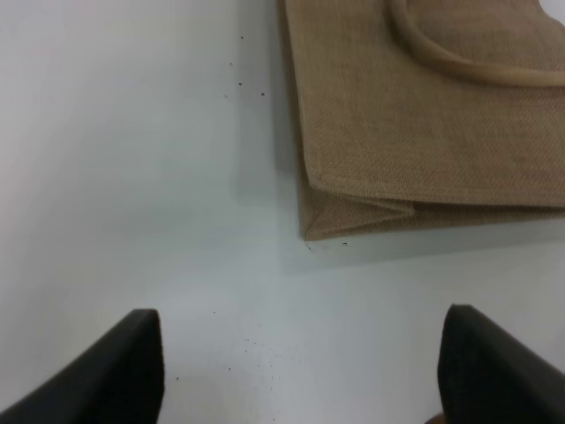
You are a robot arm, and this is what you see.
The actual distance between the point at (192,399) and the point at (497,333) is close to 24.7 cm.
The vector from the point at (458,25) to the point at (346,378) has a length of 28.9 cm.
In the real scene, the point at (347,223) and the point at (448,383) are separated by 23.8 cm, point to point.
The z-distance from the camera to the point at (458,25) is 43.1 cm.
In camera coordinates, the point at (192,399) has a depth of 31.7 cm.
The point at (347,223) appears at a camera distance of 35.5 cm.
